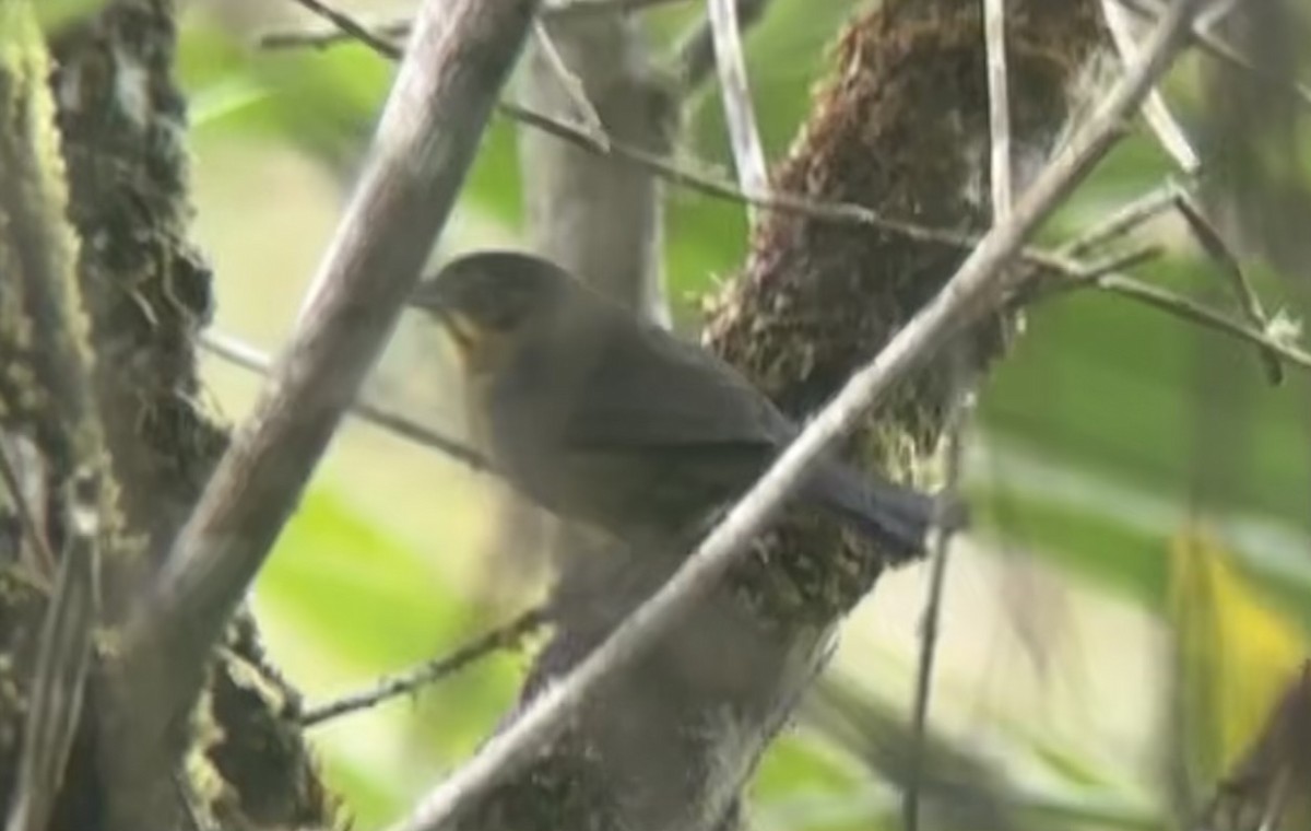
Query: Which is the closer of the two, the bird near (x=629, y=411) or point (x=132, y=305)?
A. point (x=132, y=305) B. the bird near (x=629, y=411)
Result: A
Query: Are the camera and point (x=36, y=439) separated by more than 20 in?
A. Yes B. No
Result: A
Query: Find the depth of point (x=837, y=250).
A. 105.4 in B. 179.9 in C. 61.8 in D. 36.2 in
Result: D
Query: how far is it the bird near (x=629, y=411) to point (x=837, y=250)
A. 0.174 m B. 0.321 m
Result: A
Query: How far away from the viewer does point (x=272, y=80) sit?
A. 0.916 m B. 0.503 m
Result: A
